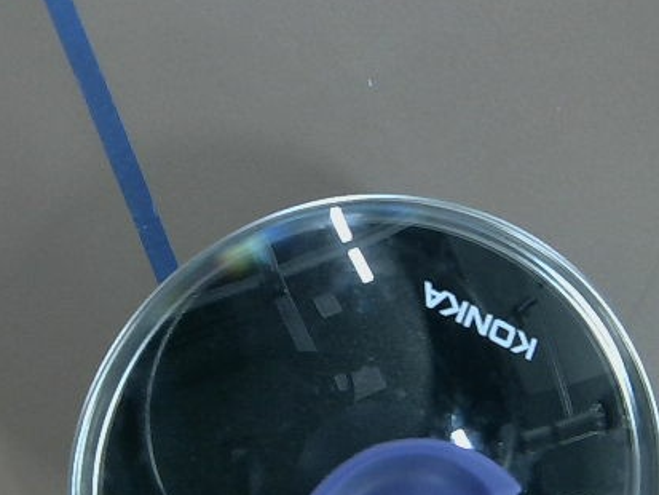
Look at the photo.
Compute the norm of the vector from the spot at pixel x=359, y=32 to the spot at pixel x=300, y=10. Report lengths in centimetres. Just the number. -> 2.5
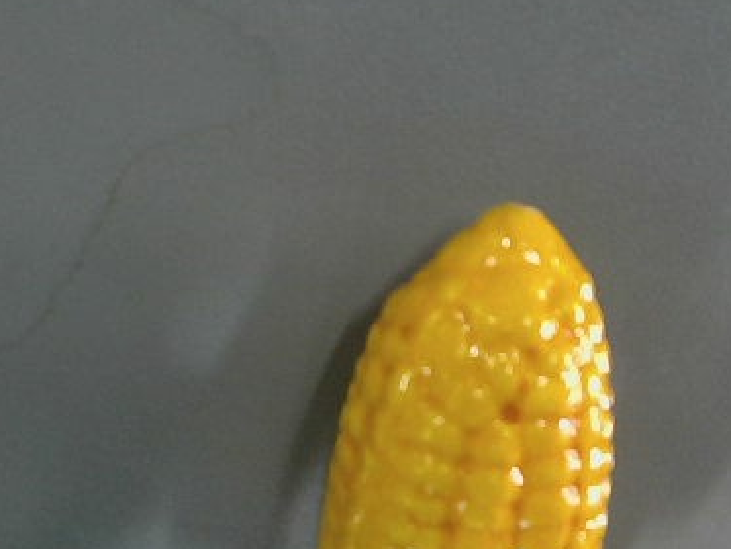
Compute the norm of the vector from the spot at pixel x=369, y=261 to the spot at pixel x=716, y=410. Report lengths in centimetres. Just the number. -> 6.6
